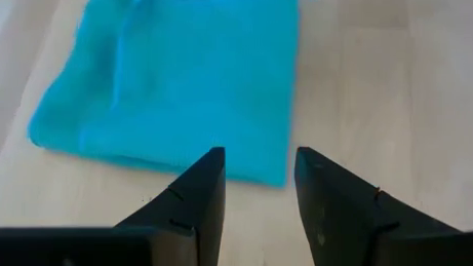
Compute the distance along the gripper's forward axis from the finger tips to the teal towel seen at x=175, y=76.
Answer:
5.3 in
